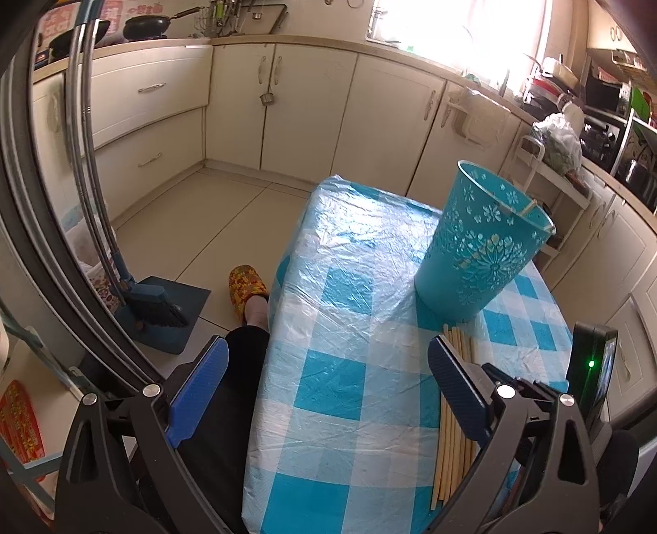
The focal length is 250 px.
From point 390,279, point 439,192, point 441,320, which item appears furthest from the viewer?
point 439,192

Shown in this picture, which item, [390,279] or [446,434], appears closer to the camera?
[446,434]

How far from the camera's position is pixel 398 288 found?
0.296 meters

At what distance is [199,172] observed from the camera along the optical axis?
1235 millimetres

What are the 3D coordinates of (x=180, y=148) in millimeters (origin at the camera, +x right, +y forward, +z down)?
(-725, 1002, -588)

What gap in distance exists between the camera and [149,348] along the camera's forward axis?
54.5 centimetres

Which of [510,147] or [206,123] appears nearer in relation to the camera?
[510,147]

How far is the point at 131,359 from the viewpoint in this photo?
12.17 inches

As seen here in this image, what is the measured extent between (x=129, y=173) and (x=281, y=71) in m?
0.770

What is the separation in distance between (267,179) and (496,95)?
1173 mm

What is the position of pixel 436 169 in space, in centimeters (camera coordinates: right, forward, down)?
(47.8, 96.4, -42.4)

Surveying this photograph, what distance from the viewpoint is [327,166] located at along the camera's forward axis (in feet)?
3.663

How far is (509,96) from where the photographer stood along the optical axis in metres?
0.965

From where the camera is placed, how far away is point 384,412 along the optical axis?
0.606ft

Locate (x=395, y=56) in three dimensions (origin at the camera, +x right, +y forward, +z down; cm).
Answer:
(26.8, 70.1, -82.4)

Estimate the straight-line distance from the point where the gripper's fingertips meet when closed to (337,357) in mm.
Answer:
97

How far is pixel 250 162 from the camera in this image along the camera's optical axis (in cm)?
119.8

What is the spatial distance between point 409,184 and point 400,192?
60 millimetres

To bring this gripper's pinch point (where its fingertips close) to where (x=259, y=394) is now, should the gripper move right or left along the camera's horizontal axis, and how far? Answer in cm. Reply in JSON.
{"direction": "left", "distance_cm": 5.3}

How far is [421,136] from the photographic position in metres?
0.894

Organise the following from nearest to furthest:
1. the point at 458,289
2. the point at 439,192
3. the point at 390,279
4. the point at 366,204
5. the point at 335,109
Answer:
the point at 458,289 < the point at 390,279 < the point at 366,204 < the point at 335,109 < the point at 439,192

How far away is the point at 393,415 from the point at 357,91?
1.073m

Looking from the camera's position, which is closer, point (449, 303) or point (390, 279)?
point (449, 303)

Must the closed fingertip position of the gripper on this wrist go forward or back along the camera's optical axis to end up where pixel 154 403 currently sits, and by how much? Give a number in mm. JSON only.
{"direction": "back", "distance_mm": 74}

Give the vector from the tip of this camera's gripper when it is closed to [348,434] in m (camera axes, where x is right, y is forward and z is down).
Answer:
(0.017, 0.035, 0.095)

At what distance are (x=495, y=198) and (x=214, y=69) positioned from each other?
132.8 cm

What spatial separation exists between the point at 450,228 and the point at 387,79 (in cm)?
90.3
